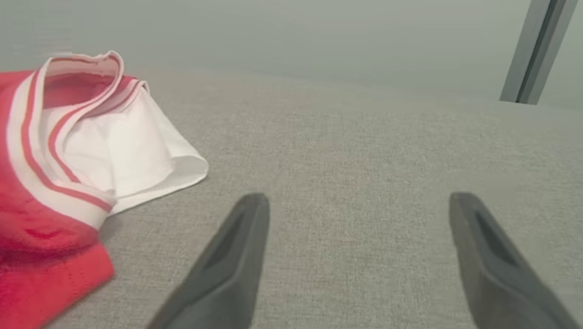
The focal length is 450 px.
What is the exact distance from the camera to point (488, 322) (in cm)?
7.5

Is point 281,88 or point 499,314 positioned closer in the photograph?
point 499,314

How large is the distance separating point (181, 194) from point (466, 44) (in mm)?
548

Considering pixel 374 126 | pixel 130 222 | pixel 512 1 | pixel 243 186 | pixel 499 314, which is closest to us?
pixel 499 314

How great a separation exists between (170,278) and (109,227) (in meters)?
0.049

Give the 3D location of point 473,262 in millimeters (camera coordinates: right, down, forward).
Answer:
(33, 18, 80)

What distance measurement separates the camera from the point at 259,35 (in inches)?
27.47

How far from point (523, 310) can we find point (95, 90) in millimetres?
326

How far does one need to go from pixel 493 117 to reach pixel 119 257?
12.04 inches

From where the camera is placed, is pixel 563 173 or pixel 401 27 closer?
pixel 563 173

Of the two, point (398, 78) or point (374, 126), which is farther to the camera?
point (398, 78)

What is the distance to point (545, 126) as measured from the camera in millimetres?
371

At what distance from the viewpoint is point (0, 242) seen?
20.7 cm

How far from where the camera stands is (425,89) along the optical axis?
709mm

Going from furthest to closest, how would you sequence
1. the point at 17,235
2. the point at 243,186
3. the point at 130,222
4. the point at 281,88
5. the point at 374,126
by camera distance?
the point at 281,88 > the point at 374,126 > the point at 243,186 > the point at 130,222 > the point at 17,235

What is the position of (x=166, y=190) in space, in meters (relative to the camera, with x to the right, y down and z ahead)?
(-0.068, 0.015, 0.268)

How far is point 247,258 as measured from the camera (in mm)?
87

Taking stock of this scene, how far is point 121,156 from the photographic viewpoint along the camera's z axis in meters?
0.283

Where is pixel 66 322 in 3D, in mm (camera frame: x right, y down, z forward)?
(-89, 64, 202)

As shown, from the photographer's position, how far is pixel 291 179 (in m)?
0.281

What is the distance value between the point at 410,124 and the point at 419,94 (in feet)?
0.251

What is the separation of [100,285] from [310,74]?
0.552 m

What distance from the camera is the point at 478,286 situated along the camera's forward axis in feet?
0.253
